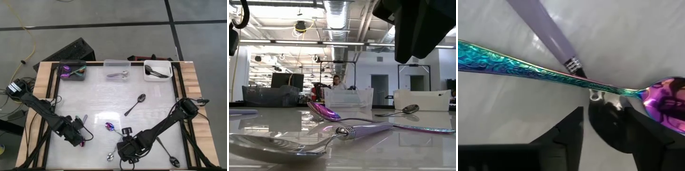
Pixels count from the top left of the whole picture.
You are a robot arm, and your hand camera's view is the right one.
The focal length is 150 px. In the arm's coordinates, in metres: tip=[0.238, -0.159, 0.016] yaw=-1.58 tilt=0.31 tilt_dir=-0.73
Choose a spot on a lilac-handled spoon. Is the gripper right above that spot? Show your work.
Lilac-handled spoon: pixel (543, 31)
Going straight down, the gripper lands at: (604, 113)
Offset right in the picture ~ -0.040 m
Offset up in the picture ~ 0.057 m
Picture right, in the arm's axes = (cos(yaw), sin(yaw)) = (cos(-1.58), sin(-1.58)) = (-0.009, -1.000)
Picture up, in the arm's axes = (-sin(yaw), cos(yaw)) = (1.000, -0.009)
Move = offset right * picture right + offset up * picture up = -0.040 * (-0.009, -1.000) + 0.057 * (1.000, -0.009) = (0.057, 0.039) m
Target = tip + move = (0.238, -0.159) + (0.057, 0.039) = (0.295, -0.120) m
Length of the move = sqrt(0.057**2 + 0.039**2) = 0.069 m
Lined up (within 0.02 m)? 0.069 >= 0.02, so no
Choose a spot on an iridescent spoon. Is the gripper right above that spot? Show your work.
Iridescent spoon: pixel (578, 81)
Going straight down, the gripper lands at: (604, 113)
Offset right in the picture ~ -0.016 m
Offset up in the picture ~ 0.023 m
Picture right, in the arm's axes = (cos(yaw), sin(yaw)) = (cos(-1.58), sin(-1.58)) = (-0.009, -1.000)
Picture up, in the arm's axes = (-sin(yaw), cos(yaw)) = (1.000, -0.009)
Move = offset right * picture right + offset up * picture up = -0.016 * (-0.009, -1.000) + 0.023 * (1.000, -0.009) = (0.023, 0.016) m
Target = tip + move = (0.238, -0.159) + (0.023, 0.016) = (0.261, -0.143) m
Length of the move = sqrt(0.023**2 + 0.016**2) = 0.028 m
Lined up (within 0.02 m)? 0.028 >= 0.02, so no
